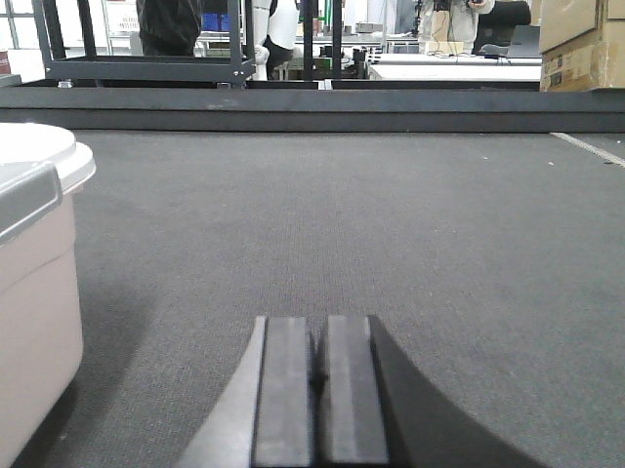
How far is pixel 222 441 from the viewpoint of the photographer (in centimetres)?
7.3

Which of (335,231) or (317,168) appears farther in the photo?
(317,168)

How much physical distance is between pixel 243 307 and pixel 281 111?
0.613 m

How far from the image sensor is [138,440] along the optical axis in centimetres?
26.7

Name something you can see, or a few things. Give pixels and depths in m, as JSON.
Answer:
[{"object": "white bin", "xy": [34, 293], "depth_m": 0.243}, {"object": "low dark platform", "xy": [312, 108], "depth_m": 0.930}]

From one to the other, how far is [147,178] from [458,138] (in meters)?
0.541

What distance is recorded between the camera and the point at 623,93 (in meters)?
0.869

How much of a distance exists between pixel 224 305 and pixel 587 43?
88.0 cm

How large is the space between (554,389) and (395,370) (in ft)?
0.865

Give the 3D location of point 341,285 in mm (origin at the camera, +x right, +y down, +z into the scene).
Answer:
(26, 59, 423)

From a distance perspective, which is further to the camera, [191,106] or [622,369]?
[191,106]

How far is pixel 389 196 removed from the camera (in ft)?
2.014

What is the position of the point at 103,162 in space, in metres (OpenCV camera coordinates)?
(-0.340, -0.092, 0.791)

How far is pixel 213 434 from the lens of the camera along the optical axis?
7.5cm

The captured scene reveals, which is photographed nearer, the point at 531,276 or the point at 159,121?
the point at 531,276

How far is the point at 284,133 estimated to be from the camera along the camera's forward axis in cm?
96.6

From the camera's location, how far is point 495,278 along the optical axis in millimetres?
426

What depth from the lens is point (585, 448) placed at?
0.859 ft
